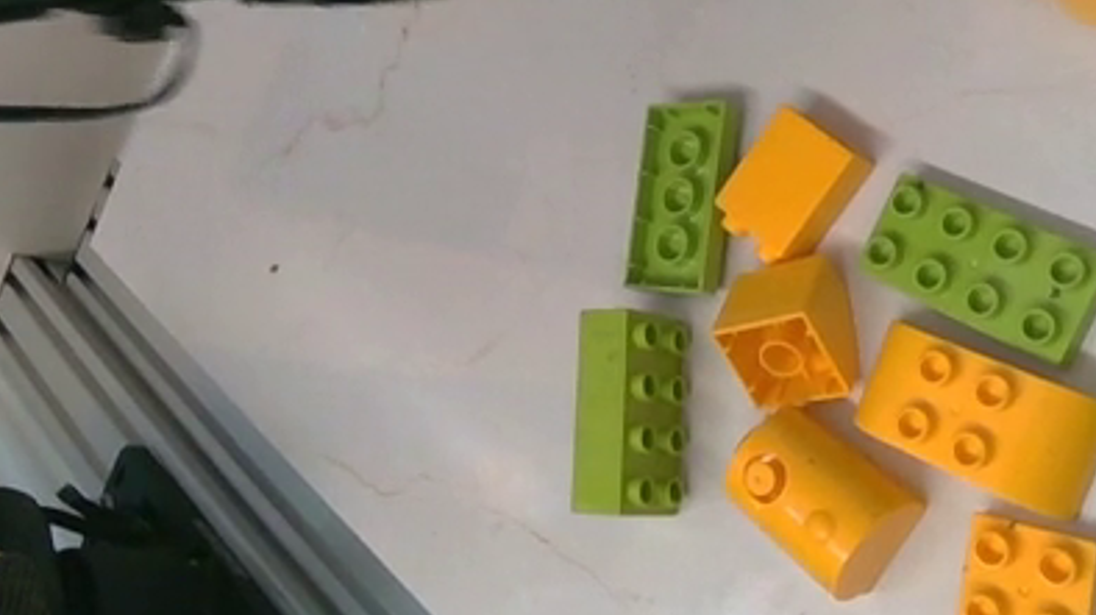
(1) Verify: width of the green lego at x=635, y=357 > 2 centimetres? Write 1 for yes and 0 for no.
Solution: 1
(2) Jaw opening for the orange block at x=827, y=505? A rough figure will do. Say it as you would aloud.
Solution: Three centimetres
(3) Whats the length of the green lego at x=635, y=357
A rough figure will do. Say it as you would aloud.
Solution: Six centimetres
